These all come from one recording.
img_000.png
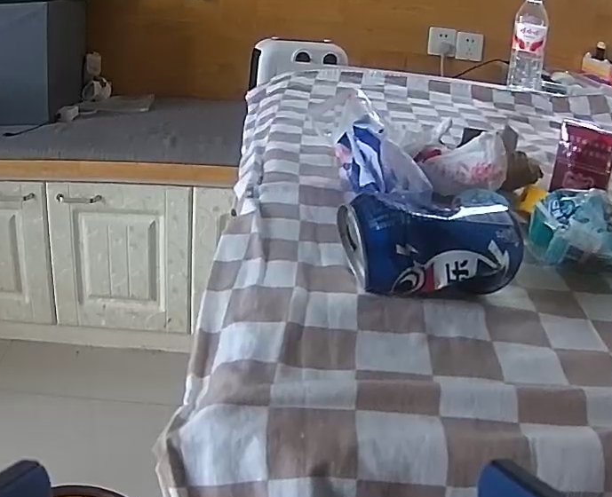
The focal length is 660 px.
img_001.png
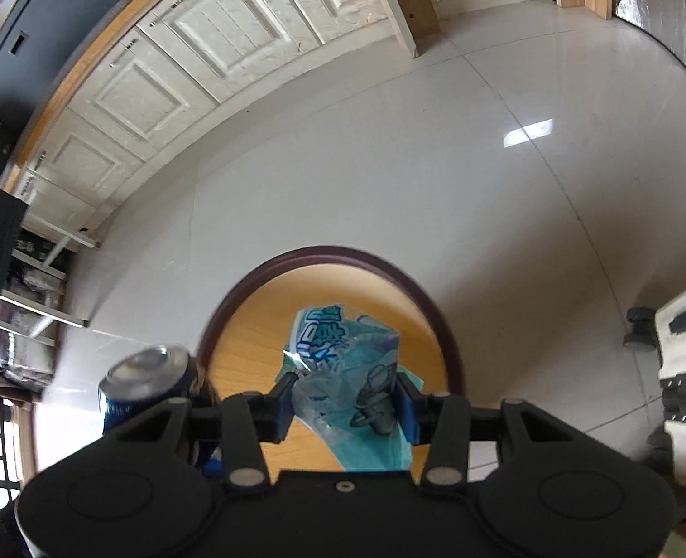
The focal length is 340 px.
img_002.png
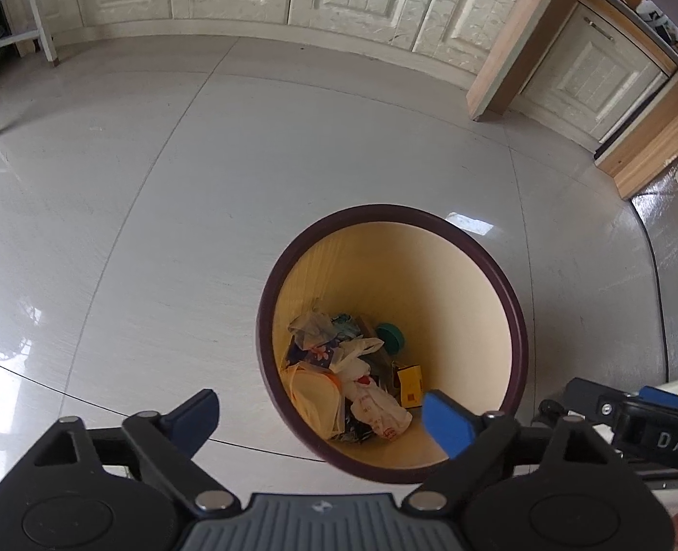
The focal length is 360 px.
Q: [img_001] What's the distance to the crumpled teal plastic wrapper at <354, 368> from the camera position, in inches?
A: 4.8 inches, roughly.
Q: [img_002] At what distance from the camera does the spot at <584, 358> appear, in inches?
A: I'd say 24.8 inches.
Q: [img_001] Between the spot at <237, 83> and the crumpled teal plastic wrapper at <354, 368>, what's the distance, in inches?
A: Close to 38.6 inches.
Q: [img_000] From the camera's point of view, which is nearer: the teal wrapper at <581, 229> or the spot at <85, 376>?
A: The closer one is the teal wrapper at <581, 229>.
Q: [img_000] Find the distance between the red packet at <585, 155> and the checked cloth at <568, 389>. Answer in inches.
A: Best guess: 12.6 inches.
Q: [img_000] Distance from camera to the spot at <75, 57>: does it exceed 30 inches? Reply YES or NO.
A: YES
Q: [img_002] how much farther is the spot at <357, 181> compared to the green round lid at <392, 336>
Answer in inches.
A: 6.8 inches, approximately.
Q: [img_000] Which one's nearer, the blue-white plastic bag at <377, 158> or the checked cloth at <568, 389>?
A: The checked cloth is the nearer one.
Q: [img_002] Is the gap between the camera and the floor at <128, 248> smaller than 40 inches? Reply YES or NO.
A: YES
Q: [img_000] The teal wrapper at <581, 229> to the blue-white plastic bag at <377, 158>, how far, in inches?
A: 6.5 inches or so.
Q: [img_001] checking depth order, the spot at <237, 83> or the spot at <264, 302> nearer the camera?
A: the spot at <264, 302>
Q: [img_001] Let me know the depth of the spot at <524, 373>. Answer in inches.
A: Maybe 15.8 inches.
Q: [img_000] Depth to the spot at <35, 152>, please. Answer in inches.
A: Estimated at 56.4 inches.
